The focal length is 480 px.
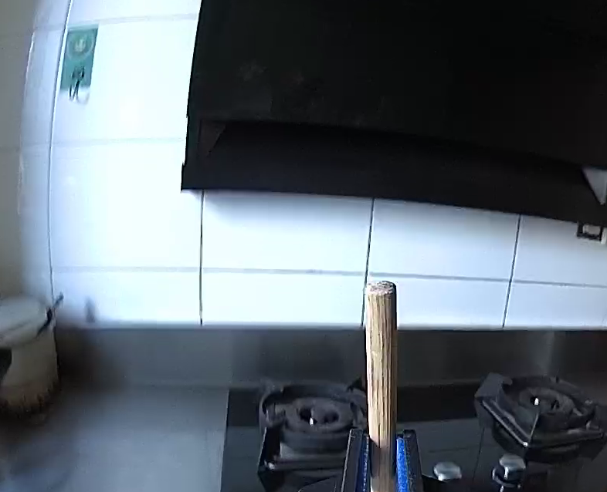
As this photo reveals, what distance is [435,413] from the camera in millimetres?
820

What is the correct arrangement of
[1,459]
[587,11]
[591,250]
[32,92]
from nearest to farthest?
[1,459]
[587,11]
[32,92]
[591,250]

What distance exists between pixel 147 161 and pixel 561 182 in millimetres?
829

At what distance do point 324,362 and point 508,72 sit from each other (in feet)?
2.235

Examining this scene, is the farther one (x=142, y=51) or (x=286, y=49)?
(x=142, y=51)

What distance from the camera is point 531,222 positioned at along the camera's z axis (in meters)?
0.956

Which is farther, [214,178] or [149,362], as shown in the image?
[149,362]

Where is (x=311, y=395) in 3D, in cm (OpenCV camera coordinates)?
(1.1, 25.4, 79.0)

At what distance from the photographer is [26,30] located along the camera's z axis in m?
0.808

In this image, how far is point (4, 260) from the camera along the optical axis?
2.869 feet

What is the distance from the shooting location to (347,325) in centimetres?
95.8

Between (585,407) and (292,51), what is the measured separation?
0.826 meters

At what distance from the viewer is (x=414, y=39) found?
79.1cm

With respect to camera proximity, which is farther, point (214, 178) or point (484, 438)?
point (214, 178)

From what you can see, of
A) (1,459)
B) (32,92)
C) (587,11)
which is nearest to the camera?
(1,459)

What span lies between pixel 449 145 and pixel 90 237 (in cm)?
71.3

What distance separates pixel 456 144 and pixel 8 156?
900 mm

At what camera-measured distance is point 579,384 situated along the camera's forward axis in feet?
3.059

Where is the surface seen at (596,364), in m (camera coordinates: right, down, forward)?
(0.726, 0.279, 0.998)

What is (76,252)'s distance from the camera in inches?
35.07

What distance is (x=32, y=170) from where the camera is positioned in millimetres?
856

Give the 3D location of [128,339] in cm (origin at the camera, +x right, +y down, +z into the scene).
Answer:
(-35.4, 17.3, 89.7)

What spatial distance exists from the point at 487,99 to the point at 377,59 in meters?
0.220
